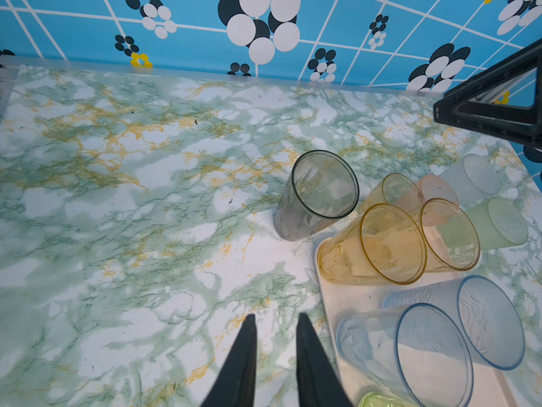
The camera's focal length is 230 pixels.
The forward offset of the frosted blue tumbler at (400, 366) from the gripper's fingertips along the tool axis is 5cm.
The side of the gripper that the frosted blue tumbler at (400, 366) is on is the right.
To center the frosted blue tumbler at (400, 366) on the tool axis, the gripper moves 11cm to the right and 13cm down.
